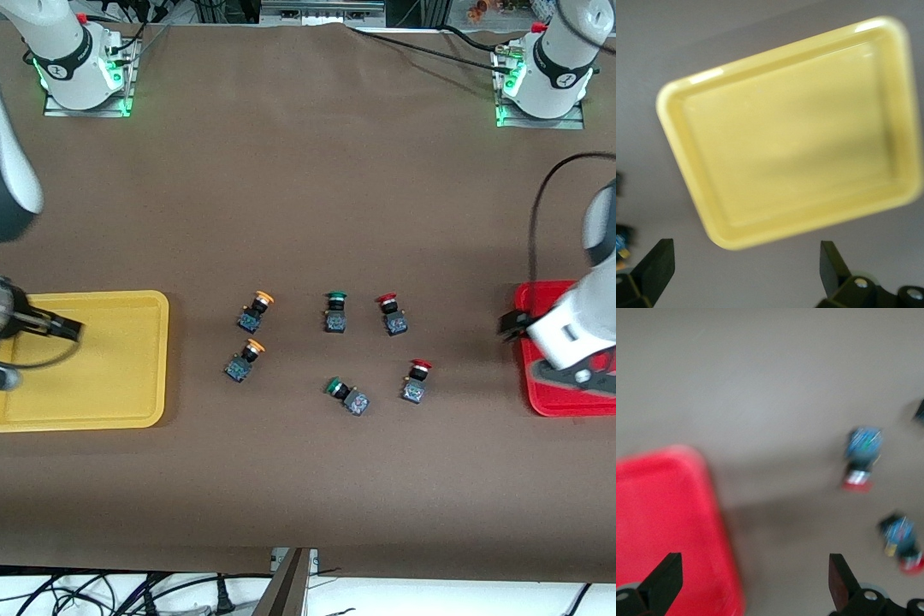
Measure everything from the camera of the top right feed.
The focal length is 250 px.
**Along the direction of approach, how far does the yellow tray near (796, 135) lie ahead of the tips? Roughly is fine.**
0.22 meters

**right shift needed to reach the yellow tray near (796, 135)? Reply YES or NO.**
YES

